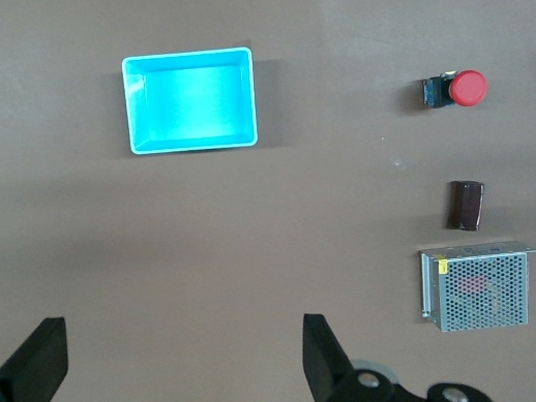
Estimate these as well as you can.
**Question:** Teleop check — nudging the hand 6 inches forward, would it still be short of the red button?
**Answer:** Yes

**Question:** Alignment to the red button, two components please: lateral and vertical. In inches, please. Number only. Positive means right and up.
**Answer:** 11.3, 5.0

